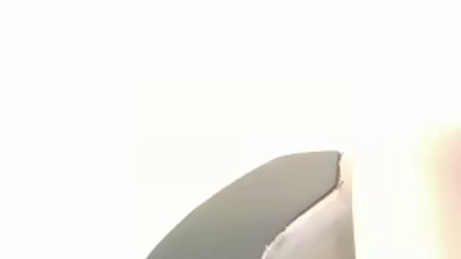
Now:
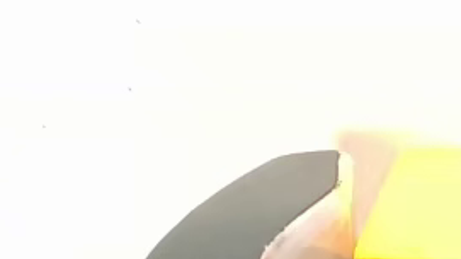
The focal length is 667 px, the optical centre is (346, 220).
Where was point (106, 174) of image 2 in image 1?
out of view
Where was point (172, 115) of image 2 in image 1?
out of view
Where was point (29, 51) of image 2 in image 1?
out of view
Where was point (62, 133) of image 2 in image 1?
out of view
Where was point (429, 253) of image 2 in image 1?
out of view
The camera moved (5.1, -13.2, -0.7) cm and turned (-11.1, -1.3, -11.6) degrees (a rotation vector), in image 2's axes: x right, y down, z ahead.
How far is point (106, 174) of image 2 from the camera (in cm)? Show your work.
Same point in image 1: out of view, so can't triangulate
Depth by eye ≈ 18.3 cm
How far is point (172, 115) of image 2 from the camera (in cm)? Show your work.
Same point in image 1: out of view, so can't triangulate
Depth by eye ≈ 16.5 cm
